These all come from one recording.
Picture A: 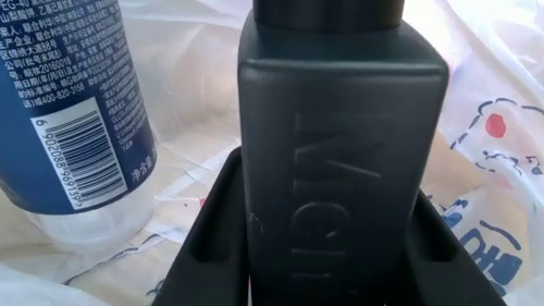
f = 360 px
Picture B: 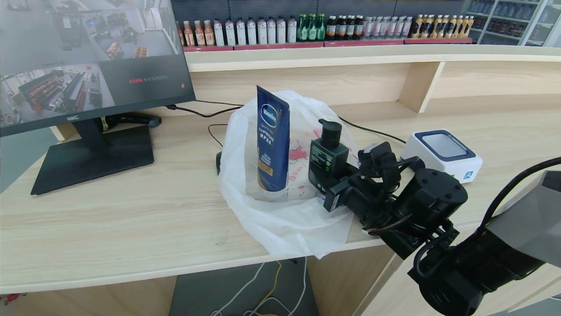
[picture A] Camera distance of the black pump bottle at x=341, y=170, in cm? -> 6.3 cm
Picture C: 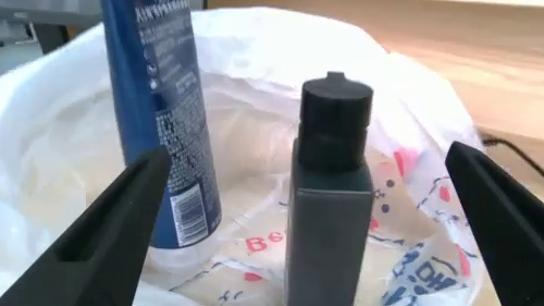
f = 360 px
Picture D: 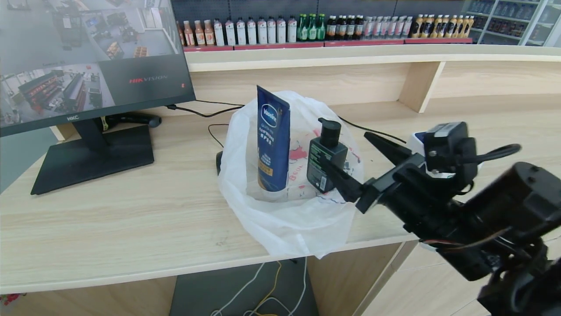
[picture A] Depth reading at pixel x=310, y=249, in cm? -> 7.3 cm
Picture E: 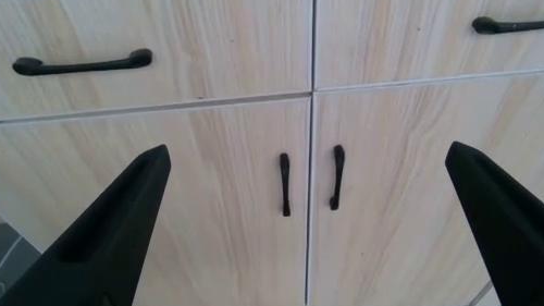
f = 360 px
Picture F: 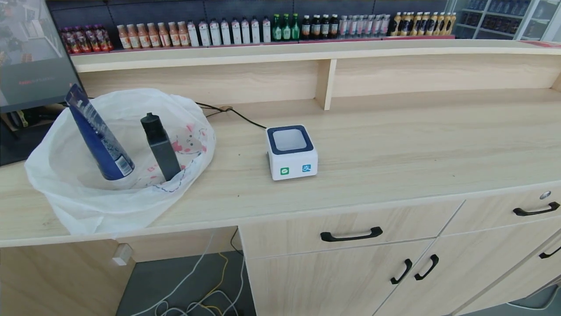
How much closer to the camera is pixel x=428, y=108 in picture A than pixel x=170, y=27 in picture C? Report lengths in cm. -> 12.7 cm
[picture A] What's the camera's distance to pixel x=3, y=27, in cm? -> 9.6 cm
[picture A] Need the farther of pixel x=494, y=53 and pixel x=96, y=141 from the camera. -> Pixel x=494, y=53
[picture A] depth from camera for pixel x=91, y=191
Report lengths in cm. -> 12.8 cm
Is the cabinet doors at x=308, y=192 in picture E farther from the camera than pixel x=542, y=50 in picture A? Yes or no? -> Yes
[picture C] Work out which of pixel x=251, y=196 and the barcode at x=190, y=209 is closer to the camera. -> The barcode at x=190, y=209
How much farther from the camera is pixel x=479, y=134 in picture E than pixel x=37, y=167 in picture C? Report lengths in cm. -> 26.7 cm
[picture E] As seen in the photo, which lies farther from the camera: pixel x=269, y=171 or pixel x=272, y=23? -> Pixel x=269, y=171
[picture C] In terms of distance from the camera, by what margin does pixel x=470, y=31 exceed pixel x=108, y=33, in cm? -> 27.4 cm
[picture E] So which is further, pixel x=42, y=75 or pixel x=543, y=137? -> Pixel x=543, y=137
